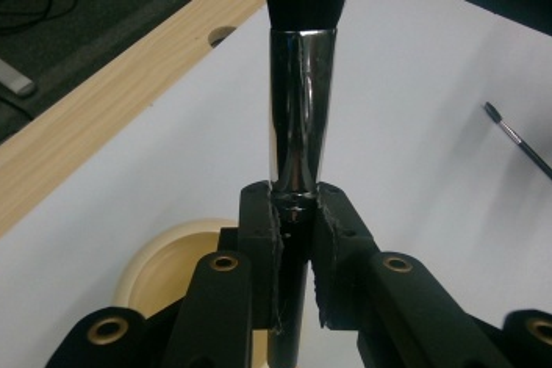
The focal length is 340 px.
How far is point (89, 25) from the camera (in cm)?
131.7
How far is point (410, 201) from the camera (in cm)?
31.7
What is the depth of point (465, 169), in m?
0.338
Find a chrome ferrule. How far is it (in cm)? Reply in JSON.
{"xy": [302, 49], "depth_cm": 7.6}
